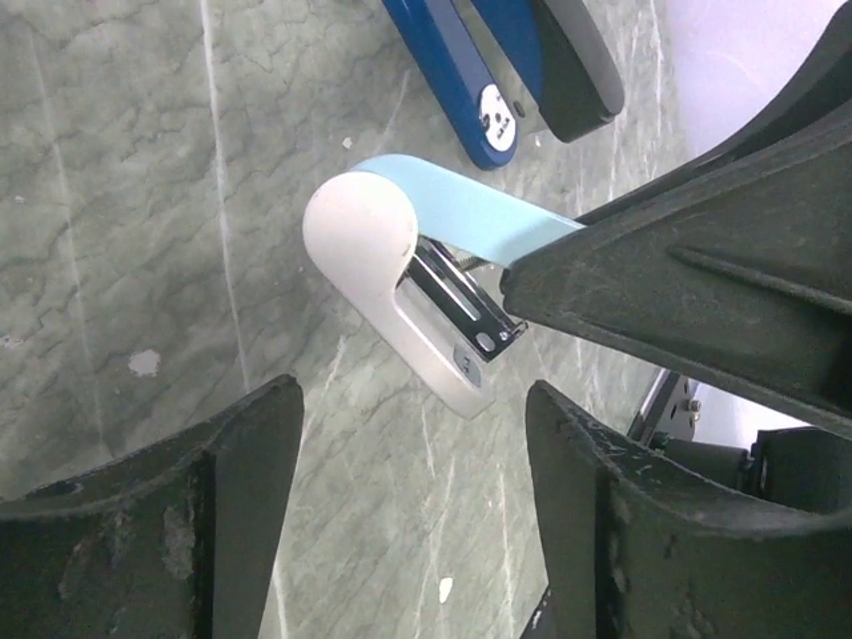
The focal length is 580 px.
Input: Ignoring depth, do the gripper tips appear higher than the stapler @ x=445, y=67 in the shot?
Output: no
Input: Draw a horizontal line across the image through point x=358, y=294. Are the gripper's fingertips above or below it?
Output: below
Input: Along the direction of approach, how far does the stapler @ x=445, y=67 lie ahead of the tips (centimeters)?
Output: 14
